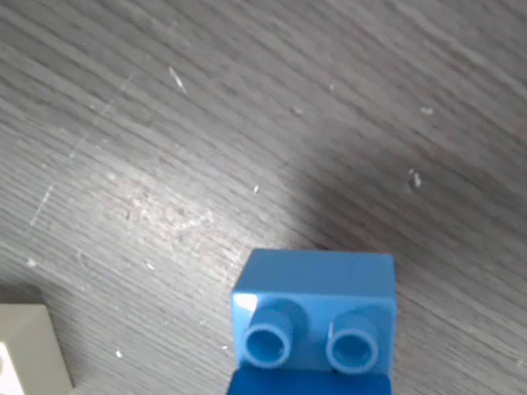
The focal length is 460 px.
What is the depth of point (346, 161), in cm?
11.1
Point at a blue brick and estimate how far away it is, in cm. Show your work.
Location: (311, 300)
Edge pixels: (232, 307), (395, 315)
Apparent size = √((395 - 232)² + (315 - 307)²) = 163 px
True size ≈ 3.0 cm
Distance = focal length × true size / apparent size = 460 × 3.0 / 163 = 8.5 cm
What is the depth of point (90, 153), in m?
0.12
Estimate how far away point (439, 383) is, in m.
0.14
